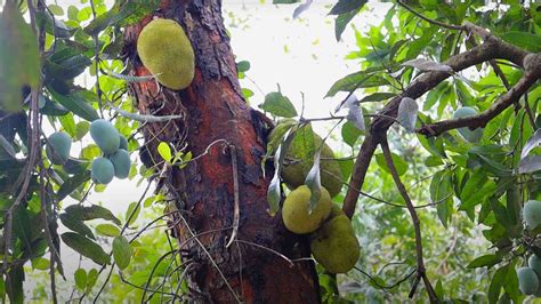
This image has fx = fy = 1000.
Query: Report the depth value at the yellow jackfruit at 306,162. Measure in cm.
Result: about 365cm
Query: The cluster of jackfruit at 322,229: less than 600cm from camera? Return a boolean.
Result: true
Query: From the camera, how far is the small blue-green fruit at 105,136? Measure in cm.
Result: about 317cm
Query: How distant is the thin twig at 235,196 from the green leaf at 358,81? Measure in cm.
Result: about 59cm
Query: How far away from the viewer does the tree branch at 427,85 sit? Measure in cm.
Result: about 349cm
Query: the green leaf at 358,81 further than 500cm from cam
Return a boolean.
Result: false
